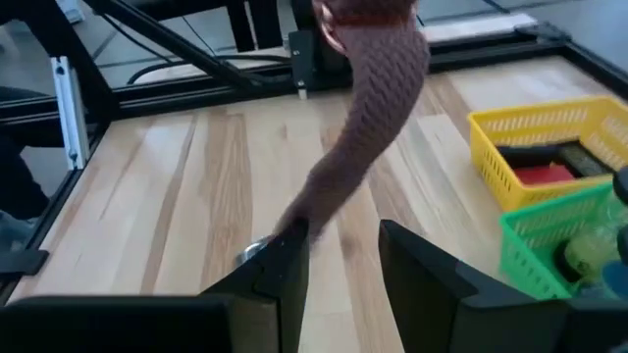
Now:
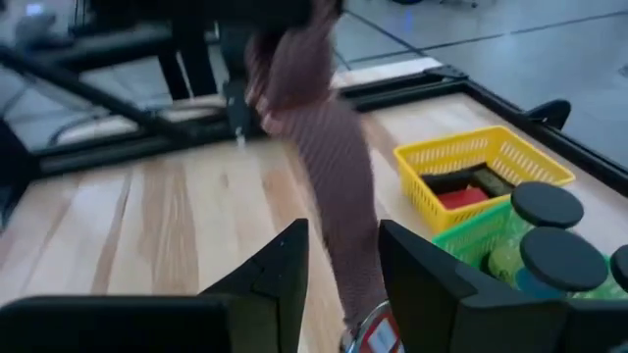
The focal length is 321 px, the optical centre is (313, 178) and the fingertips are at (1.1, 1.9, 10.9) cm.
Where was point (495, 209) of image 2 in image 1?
[585, 191]
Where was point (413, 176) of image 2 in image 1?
[488, 145]
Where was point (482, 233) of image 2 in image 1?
[563, 217]
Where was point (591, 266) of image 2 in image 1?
out of view
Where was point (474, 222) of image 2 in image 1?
[556, 203]
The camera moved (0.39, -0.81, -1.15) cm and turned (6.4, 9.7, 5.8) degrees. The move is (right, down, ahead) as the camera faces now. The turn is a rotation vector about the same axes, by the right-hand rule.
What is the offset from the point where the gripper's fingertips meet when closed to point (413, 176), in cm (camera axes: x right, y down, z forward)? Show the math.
Match in image 1: (488, 145)
Lens distortion: small
Corrected for the turn = (488, 145) rotated by (-6.4, -9.7, -5.8) degrees = (420, 169)
Disparity in x = 420 - 413 = 7 px, too small to triangulate
Depth by eye ~ 35.0 cm
Right of the camera = (x - centre x) * depth / focal length = (413 - 313) * 35.0 / 321 = 10.9 cm
Down from the camera = (y - centre y) * depth / focal length = (176 - 178) * 35.0 / 321 = -0.2 cm
From the fingertips = (right, down, depth) - fingertips = (10.9, -0.2, 35.0) - (1.1, 1.9, 10.9) = (9.8, -2.1, 24.1) cm
Is that point where the fingertips would close? no
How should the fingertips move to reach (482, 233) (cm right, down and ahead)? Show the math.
Match in image 1: (563, 217)
Lens distortion: small, but the parallax is too slight for a reliable depth
Depth by eye ~ 29.8 cm
Right of the camera = (x - centre x) * depth / focal length = (482 - 313) * 29.8 / 321 = 15.7 cm
Down from the camera = (y - centre y) * depth / focal length = (233 - 178) * 29.8 / 321 = 5.1 cm
From the fingertips = (right, down, depth) - fingertips = (15.7, 5.1, 29.8) - (1.1, 1.9, 10.9) = (14.6, 3.2, 18.9) cm
Is that point where the fingertips would close? no
